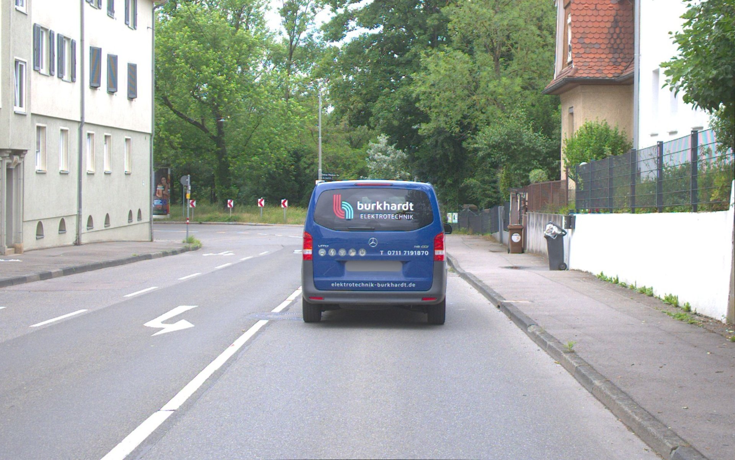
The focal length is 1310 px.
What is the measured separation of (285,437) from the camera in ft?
28.8

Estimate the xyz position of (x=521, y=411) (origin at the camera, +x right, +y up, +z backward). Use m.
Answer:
(1.24, -1.46, -10.37)

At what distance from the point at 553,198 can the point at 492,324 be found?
20674 mm

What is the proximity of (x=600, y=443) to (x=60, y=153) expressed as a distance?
1347 inches

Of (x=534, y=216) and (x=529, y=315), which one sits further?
(x=534, y=216)

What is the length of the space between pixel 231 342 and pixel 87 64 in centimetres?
3106

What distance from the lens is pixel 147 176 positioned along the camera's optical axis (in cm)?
5532

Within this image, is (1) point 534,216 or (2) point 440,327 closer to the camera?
(2) point 440,327

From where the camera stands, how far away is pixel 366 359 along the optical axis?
1337 centimetres

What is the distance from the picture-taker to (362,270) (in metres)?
15.7

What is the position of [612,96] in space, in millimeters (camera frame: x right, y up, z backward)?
(7184, 3717, -38121)

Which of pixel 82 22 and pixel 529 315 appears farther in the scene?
pixel 82 22

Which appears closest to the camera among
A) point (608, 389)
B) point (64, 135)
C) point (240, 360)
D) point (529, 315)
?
point (608, 389)

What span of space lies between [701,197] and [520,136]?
27126mm

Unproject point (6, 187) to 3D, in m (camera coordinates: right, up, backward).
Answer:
(-9.75, 1.03, -35.65)

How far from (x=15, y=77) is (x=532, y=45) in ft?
72.1

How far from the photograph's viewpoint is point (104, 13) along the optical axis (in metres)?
46.6

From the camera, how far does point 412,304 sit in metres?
16.0

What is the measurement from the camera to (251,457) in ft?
26.8

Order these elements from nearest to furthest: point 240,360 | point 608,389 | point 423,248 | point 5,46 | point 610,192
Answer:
1. point 608,389
2. point 240,360
3. point 423,248
4. point 610,192
5. point 5,46

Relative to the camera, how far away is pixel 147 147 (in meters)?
55.3

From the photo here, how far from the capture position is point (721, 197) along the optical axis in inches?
702

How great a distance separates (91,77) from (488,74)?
50.2 ft
